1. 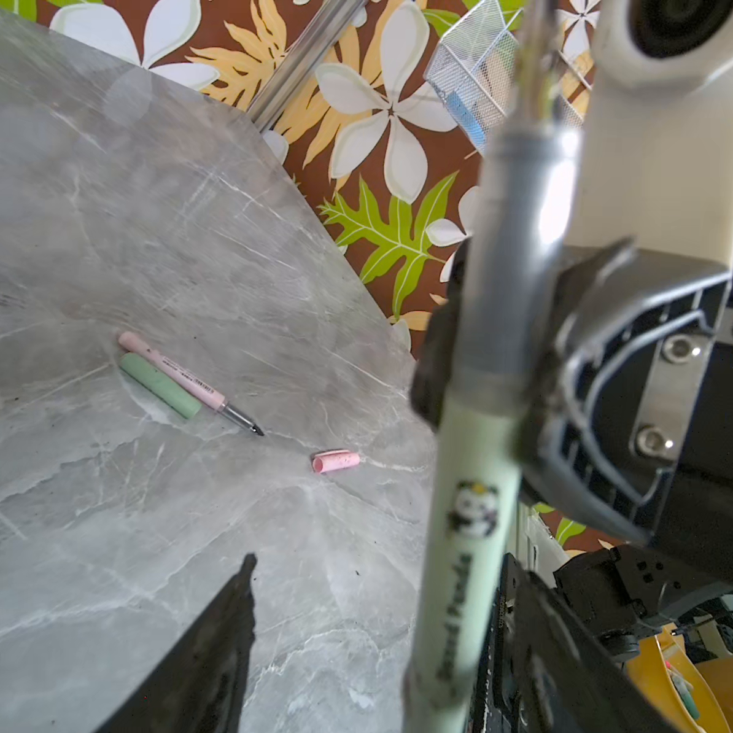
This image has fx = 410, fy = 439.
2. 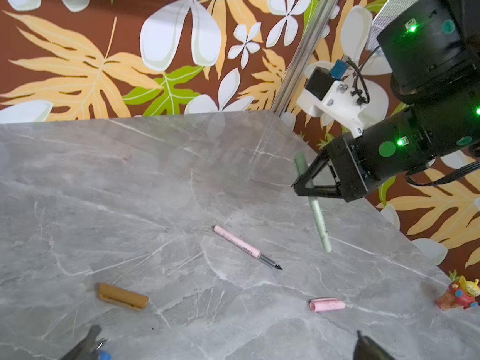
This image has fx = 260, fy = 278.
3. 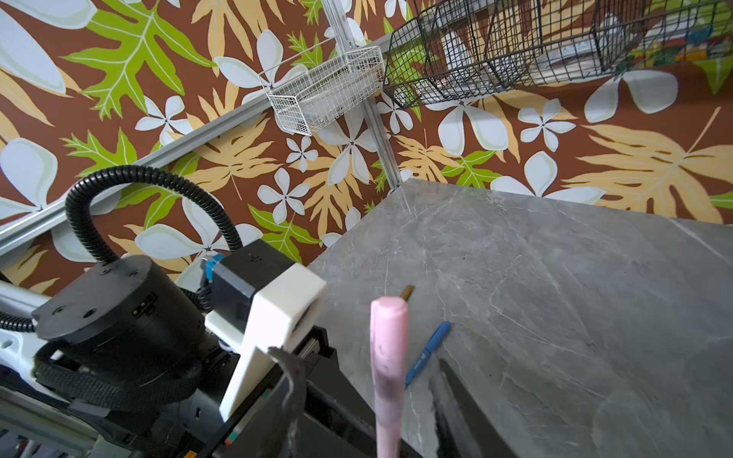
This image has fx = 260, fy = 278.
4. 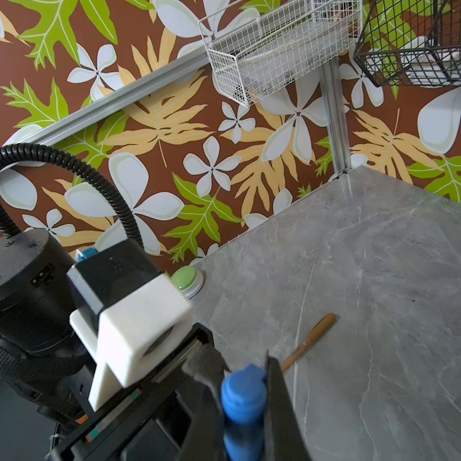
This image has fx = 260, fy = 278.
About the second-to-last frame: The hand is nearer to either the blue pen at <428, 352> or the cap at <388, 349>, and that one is the cap.
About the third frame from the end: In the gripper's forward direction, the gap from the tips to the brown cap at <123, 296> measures 164 millimeters.
